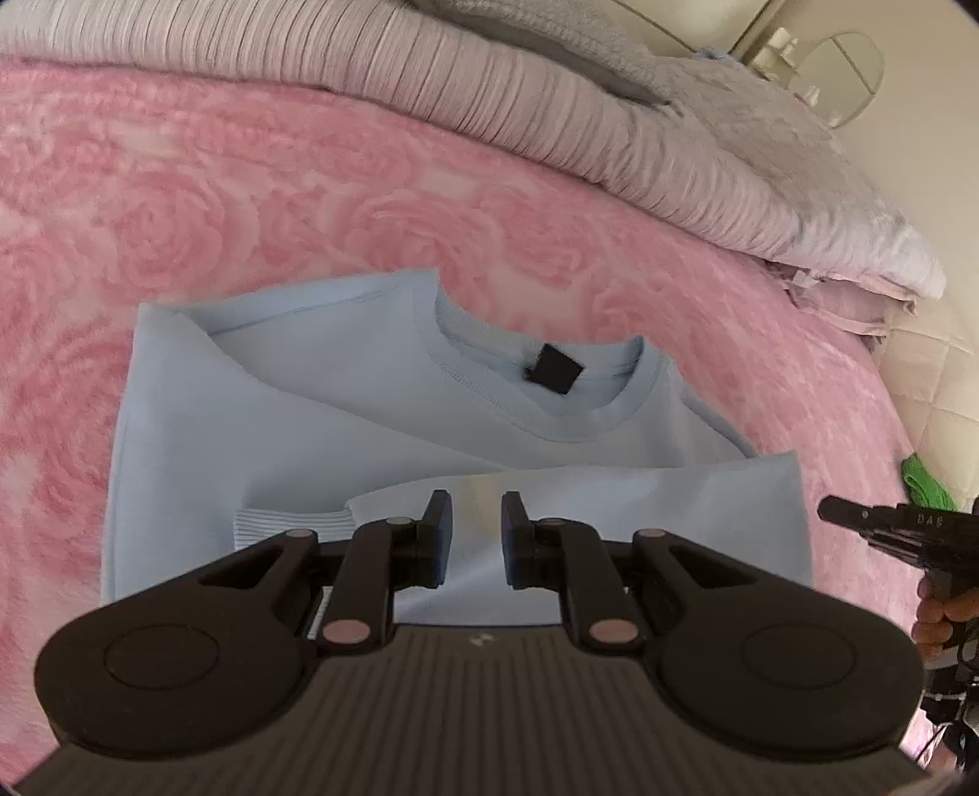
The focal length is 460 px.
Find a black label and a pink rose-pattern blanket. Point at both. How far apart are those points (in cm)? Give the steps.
Black label: pixel (555, 368), depth ≈ 28.0 cm
Pink rose-pattern blanket: pixel (245, 202), depth ≈ 25.2 cm
Difference across the image ≈ 22.8 cm
Depth difference = 28.0 − 25.2 = 2.8 cm
Distance = √(difference across the image² + depth difference²) = √(22.8² + 2.8²) = 23.0 cm
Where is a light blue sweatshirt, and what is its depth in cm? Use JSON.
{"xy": [368, 429], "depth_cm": 20.2}
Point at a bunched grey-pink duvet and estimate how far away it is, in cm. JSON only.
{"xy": [550, 103], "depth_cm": 40.1}
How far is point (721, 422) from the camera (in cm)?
32.3
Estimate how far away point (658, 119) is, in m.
0.457
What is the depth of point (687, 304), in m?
0.426
